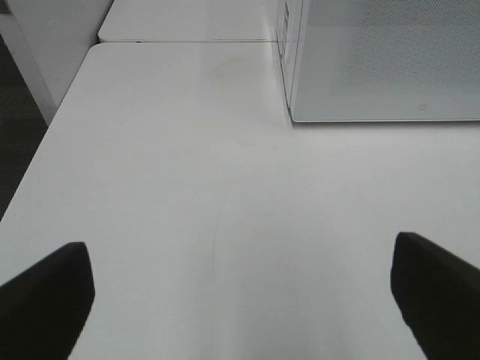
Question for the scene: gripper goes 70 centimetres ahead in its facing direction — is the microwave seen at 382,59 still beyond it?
no
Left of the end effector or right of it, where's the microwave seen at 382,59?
right
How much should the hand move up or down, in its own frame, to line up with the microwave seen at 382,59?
up: 2.9 centimetres
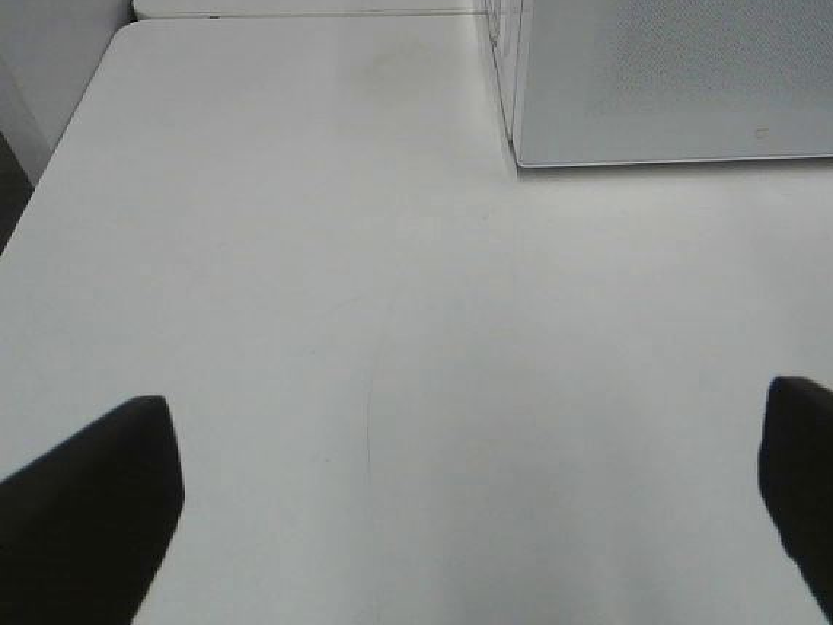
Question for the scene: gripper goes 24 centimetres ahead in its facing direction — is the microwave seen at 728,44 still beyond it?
yes
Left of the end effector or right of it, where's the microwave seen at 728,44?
right
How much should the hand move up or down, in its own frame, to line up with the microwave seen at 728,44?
up: 2.6 centimetres
